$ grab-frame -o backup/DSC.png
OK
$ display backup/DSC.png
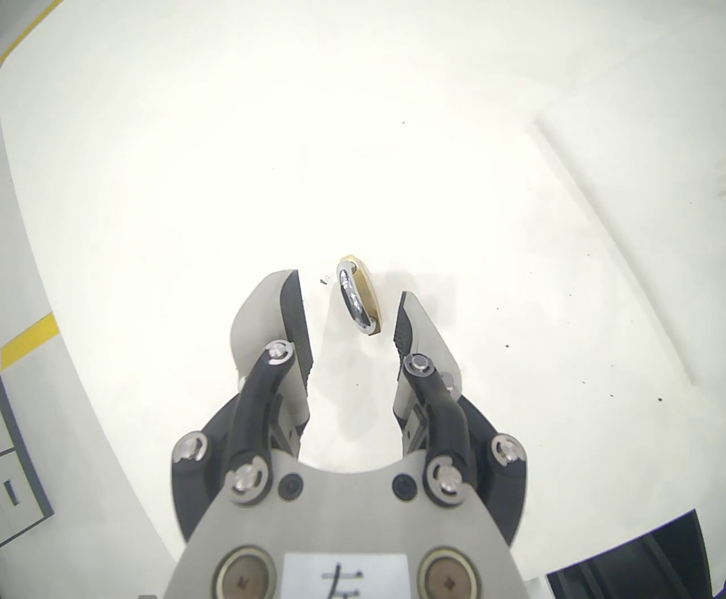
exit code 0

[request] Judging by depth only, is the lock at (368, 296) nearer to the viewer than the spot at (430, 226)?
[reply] yep
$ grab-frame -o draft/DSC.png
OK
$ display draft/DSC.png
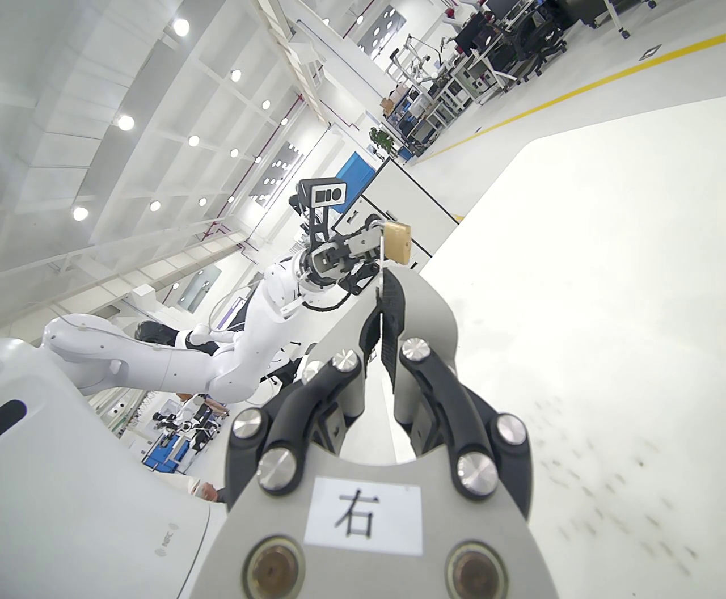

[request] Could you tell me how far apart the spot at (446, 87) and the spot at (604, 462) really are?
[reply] approx 6543 mm
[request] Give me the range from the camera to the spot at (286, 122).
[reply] Approximately 5898 mm.
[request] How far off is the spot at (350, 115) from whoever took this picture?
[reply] I'd say 6055 mm.
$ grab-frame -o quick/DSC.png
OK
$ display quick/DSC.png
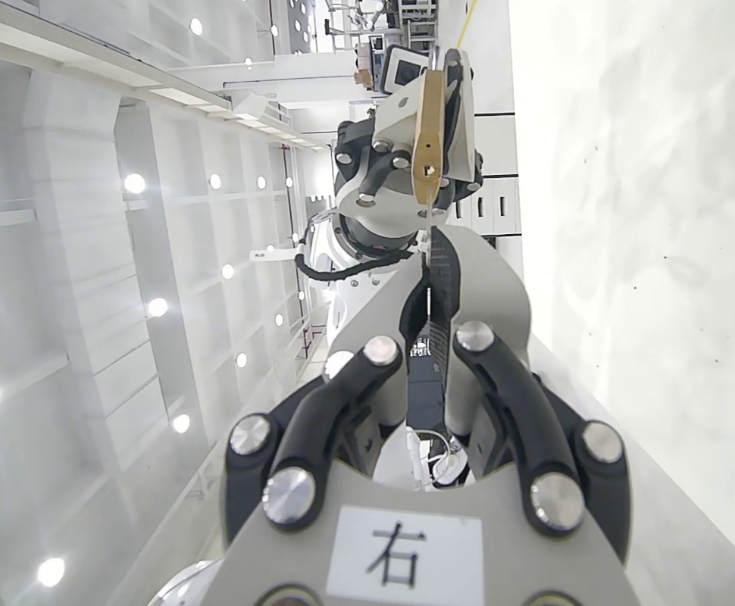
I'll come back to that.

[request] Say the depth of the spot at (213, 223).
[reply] 4893 mm or so.
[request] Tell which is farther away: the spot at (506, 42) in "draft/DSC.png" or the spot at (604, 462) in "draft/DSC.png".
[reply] The farther one is the spot at (506, 42) in "draft/DSC.png".
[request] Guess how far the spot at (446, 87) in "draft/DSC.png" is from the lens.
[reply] I'd say 5197 mm.
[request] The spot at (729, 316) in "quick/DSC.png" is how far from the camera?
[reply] Roughly 176 mm.
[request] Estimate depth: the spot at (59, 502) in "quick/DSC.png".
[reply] That's 3121 mm.
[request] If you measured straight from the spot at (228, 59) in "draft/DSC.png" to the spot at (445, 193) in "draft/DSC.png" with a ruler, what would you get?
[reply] My estimate is 3769 mm.
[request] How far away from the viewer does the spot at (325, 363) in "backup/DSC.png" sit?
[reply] Approximately 188 mm.
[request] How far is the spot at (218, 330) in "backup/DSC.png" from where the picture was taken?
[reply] Maybe 197 mm.
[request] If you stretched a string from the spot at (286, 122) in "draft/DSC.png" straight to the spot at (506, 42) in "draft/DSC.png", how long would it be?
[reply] Roughly 4396 mm in a straight line.
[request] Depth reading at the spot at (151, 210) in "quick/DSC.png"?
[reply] I'd estimate 3987 mm.
